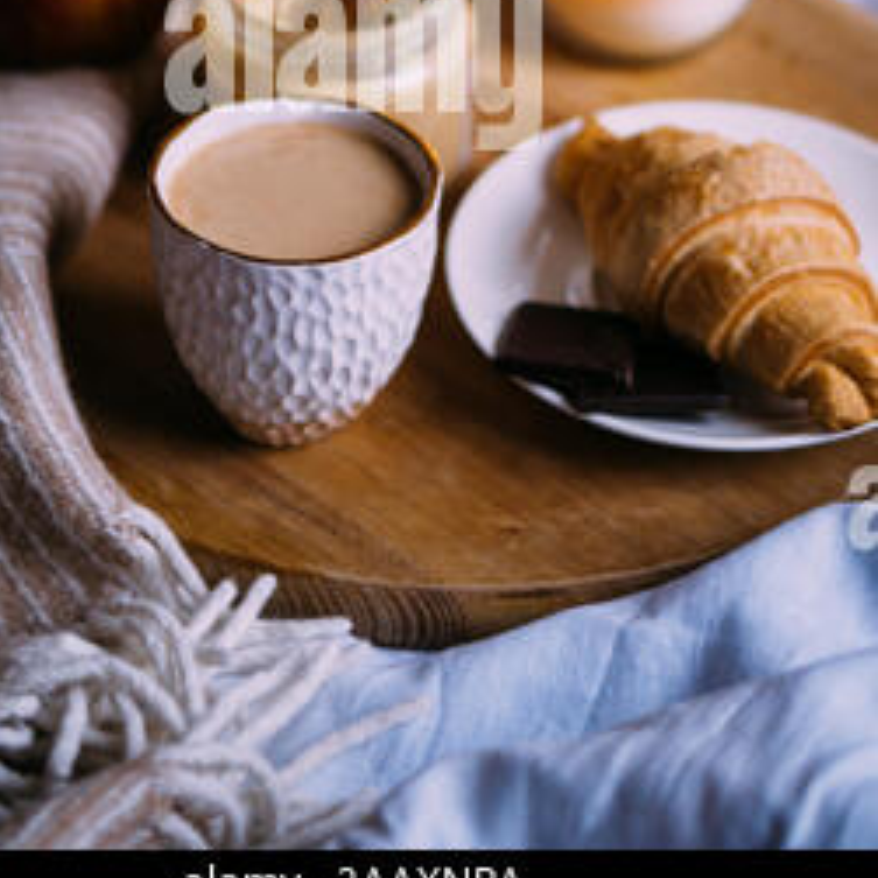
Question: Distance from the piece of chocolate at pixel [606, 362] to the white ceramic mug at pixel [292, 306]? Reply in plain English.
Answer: Straight line: 87mm.

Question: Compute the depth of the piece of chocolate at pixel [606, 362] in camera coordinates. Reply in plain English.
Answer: Looks like 665mm.

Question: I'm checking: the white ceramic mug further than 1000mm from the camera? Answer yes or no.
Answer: No

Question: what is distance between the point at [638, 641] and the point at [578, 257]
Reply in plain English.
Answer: They're about 124mm apart.

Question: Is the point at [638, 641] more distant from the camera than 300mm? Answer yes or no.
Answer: Yes

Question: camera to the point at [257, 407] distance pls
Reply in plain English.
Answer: 653mm.

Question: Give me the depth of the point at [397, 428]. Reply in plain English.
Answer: It's 679mm away.

